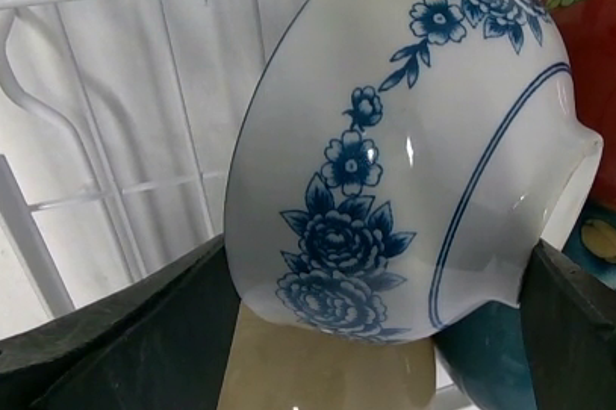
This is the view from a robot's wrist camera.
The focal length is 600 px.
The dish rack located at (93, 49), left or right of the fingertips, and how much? left 0.10 m
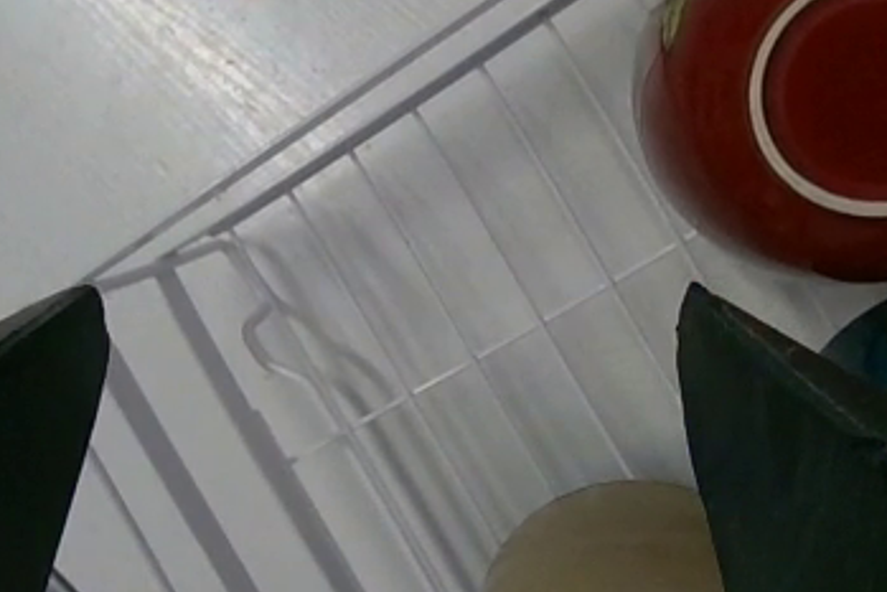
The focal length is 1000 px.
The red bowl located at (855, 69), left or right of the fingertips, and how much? right 0.11 m
